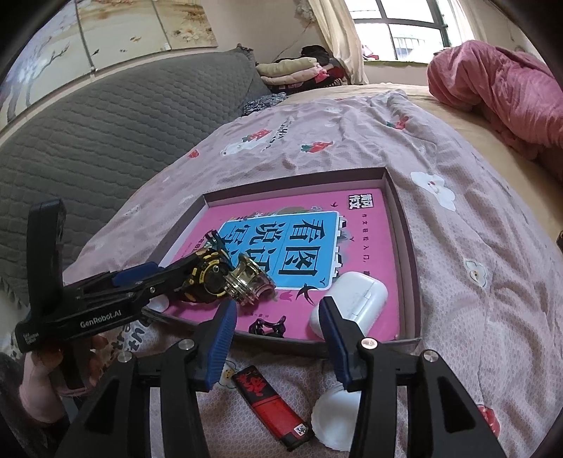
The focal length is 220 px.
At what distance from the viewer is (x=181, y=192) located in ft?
1.539

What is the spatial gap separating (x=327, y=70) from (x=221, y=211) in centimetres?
198.9

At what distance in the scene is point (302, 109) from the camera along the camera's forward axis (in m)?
0.695

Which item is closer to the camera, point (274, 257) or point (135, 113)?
point (274, 257)

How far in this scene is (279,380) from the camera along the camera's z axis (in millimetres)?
142

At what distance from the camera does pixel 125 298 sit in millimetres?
122

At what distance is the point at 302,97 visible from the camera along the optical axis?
117.7cm

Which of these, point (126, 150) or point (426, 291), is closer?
point (426, 291)

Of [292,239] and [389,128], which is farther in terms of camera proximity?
[389,128]

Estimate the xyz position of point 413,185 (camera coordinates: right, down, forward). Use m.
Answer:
(0.173, -0.080, 0.232)

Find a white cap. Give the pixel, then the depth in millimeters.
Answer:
[334,423], 101 millimeters

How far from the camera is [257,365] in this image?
157 mm

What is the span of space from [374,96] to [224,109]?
33.42 inches

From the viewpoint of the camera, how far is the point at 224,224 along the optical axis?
0.314 metres

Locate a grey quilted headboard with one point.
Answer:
(105, 140)

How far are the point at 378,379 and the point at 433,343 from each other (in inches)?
3.78

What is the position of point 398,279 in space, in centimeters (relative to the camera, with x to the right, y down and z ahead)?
(9.9, 2.7, 15.9)

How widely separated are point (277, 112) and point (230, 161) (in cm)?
44.1

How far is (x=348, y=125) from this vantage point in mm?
456
